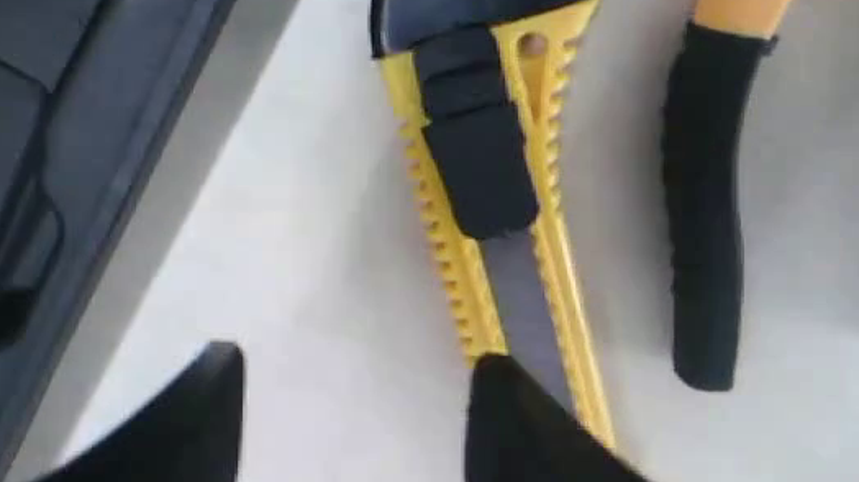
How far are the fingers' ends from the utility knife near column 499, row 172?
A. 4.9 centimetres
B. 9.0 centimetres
A.

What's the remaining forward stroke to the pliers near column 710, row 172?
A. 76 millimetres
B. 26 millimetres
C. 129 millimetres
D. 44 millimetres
B.

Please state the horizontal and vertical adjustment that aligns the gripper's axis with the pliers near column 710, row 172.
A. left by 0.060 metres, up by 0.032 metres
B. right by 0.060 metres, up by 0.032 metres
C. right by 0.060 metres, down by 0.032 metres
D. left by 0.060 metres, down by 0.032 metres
B.

